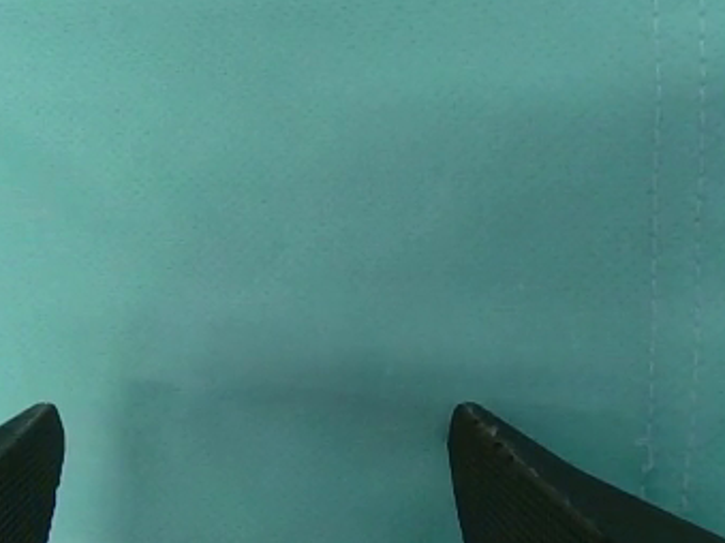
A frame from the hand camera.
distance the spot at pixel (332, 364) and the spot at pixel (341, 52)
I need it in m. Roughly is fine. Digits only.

0.06

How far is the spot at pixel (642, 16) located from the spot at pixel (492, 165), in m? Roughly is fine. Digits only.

0.03

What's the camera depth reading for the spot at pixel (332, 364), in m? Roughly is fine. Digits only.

0.16

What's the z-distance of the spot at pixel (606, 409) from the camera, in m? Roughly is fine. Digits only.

0.15

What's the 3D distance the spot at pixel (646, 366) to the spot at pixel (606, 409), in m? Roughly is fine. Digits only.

0.01

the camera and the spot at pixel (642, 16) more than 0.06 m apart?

yes

